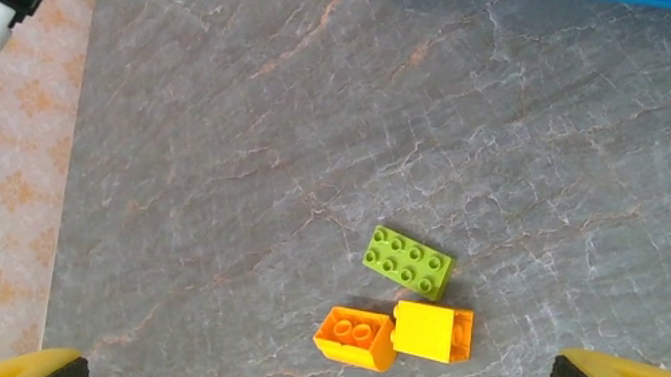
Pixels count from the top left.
**Where in the image do you see the green brick, and how far from the camera (in m)?**
[408, 262], 0.365 m

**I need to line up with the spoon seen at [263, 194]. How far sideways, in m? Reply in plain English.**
This photo doesn't show any spoon.

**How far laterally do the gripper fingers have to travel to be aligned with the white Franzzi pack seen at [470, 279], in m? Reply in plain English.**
I can't tell, because I don't see any white Franzzi pack.

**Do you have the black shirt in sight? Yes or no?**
No.

